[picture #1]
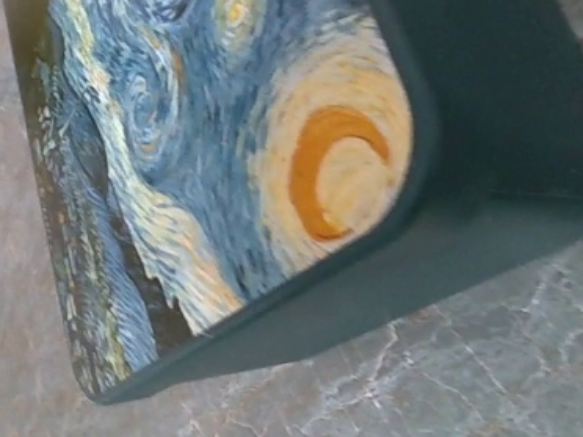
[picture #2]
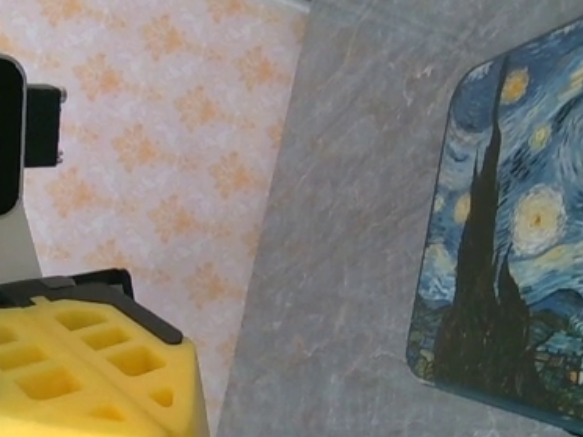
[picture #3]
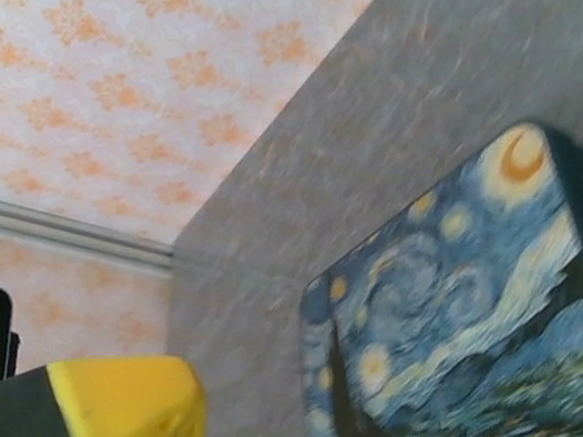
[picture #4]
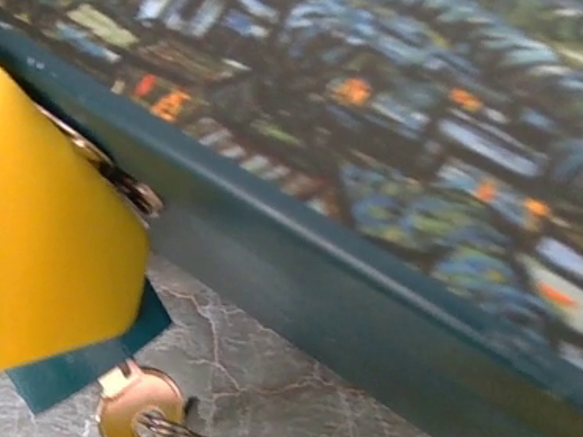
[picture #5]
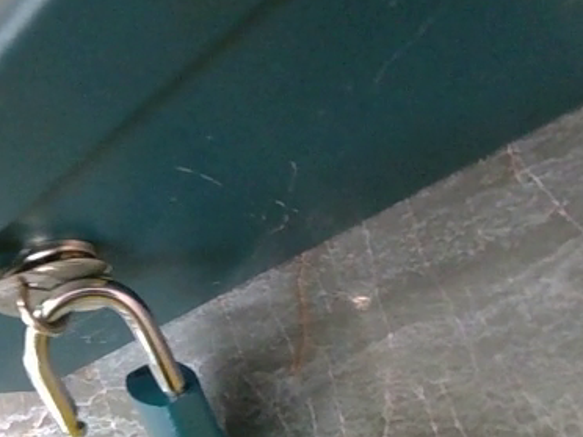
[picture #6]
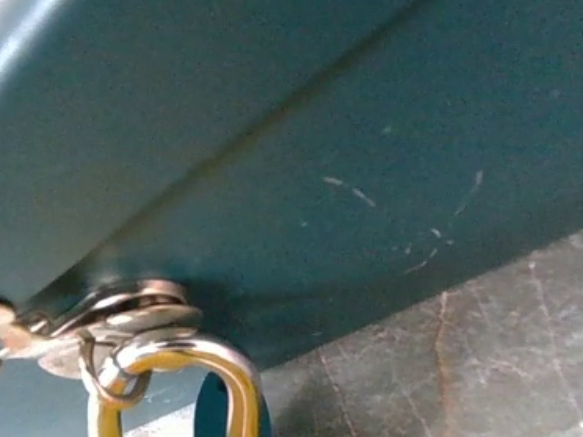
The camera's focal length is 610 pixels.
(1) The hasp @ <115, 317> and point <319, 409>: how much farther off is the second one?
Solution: 3.2 cm
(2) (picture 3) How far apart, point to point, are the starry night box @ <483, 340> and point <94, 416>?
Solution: 14.5 cm
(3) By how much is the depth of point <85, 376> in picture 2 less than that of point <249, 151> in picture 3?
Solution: 59.1 cm
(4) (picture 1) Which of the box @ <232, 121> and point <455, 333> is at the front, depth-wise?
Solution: the box @ <232, 121>
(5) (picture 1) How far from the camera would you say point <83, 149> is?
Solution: 15.6 cm
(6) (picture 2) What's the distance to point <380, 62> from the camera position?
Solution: 52.5 cm
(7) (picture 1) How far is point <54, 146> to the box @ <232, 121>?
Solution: 8.4 cm
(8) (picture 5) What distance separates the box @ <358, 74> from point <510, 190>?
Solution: 3.9 cm
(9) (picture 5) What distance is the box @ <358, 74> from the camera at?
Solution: 6.9 cm
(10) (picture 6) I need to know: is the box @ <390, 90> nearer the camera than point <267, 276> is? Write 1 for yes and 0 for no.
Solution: 1
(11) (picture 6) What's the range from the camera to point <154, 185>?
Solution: 5.2 cm
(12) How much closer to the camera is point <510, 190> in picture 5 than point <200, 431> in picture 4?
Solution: 4.0 cm
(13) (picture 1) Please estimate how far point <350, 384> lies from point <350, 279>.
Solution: 10.0 cm
